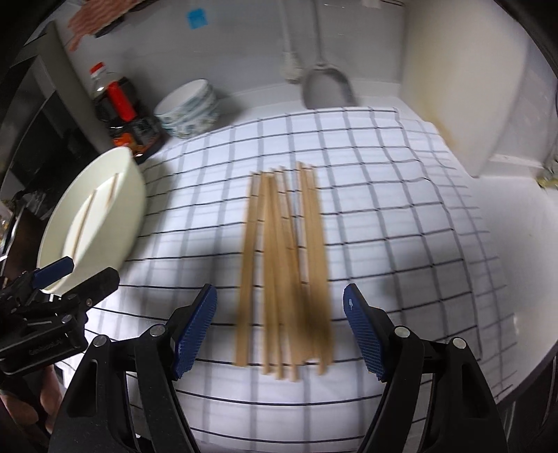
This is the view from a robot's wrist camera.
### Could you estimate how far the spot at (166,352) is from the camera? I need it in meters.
0.063 meters.

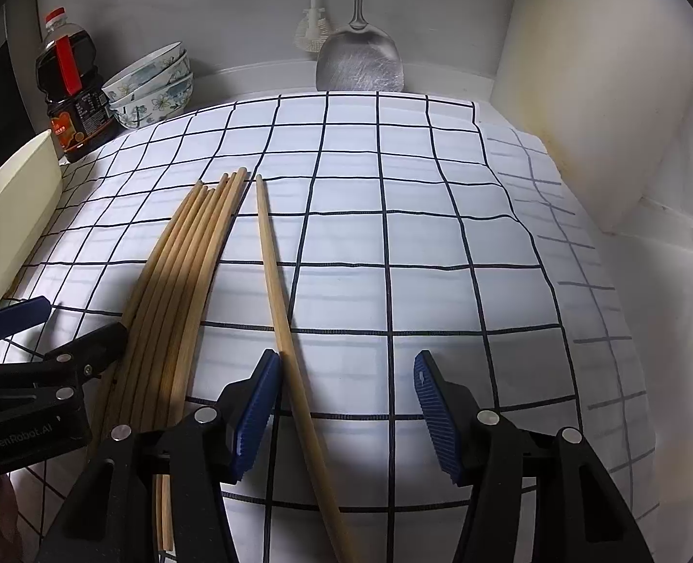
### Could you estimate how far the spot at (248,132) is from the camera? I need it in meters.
0.238 meters.

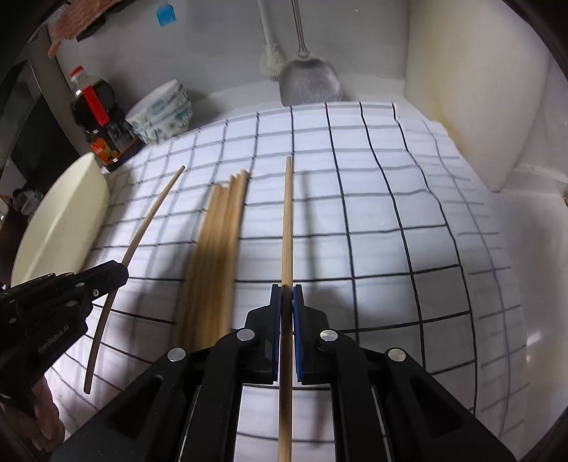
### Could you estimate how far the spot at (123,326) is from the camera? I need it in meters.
0.156 meters.

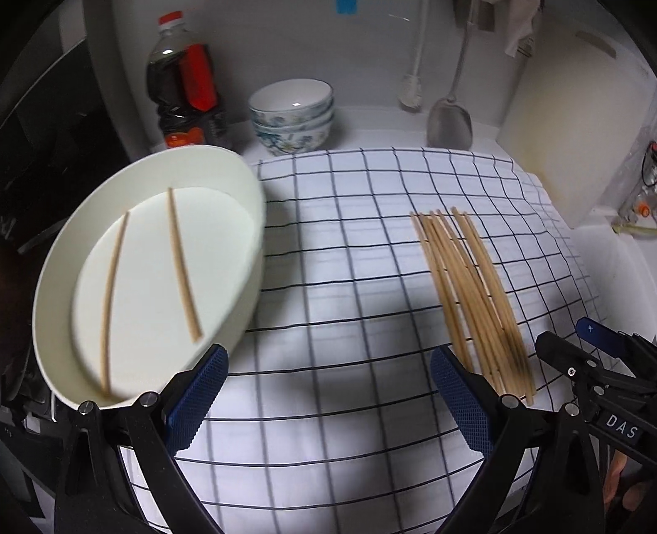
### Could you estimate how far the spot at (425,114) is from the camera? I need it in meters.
0.393 meters.

